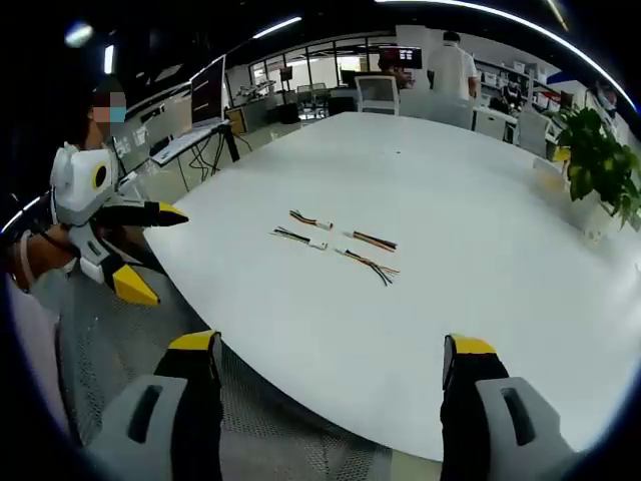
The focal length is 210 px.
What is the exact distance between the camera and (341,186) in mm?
425

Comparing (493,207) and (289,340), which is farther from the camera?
(493,207)

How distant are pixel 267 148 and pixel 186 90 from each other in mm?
5776

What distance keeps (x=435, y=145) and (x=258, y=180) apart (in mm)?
565

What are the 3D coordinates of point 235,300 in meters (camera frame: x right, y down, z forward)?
(-0.120, 0.073, 0.256)

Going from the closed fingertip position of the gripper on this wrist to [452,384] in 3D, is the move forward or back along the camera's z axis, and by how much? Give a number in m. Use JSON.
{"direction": "back", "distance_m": 0.069}

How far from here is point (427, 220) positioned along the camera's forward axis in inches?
12.69

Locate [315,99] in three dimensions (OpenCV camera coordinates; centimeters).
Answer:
(-26.0, -352.3, 427.3)

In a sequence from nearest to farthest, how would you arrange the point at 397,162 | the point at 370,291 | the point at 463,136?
the point at 370,291
the point at 397,162
the point at 463,136

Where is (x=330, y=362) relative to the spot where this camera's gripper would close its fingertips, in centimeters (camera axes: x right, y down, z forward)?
(-0.8, 6.3, 6.2)

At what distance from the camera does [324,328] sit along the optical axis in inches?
8.62

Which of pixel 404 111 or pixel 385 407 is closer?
pixel 385 407

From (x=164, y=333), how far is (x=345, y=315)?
0.225m

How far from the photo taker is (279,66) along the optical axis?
13.759 ft

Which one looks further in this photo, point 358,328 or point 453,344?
point 358,328

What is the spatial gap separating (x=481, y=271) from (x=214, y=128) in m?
0.751

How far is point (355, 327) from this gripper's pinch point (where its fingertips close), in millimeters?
96

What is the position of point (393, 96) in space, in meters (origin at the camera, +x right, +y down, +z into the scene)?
(0.673, -1.501, 1.688)

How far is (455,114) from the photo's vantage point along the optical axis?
0.892 meters

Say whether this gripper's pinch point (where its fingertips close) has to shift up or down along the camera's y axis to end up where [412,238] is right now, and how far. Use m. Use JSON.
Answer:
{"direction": "up", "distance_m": 0.064}

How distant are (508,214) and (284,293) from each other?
44.1 cm

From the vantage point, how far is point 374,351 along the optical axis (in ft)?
0.632

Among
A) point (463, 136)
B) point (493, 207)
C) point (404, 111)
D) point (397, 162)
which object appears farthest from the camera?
point (404, 111)

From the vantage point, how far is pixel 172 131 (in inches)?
149.49

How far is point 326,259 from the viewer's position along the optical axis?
291 mm

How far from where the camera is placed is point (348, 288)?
253mm

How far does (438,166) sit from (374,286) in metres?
0.404
